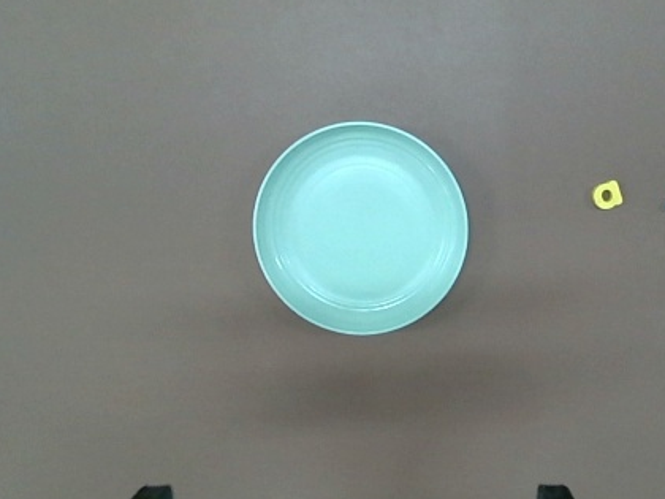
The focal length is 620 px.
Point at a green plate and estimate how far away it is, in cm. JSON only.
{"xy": [361, 220], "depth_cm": 58.5}
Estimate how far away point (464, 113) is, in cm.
57.0
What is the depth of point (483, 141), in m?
0.575
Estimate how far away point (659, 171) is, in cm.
57.9
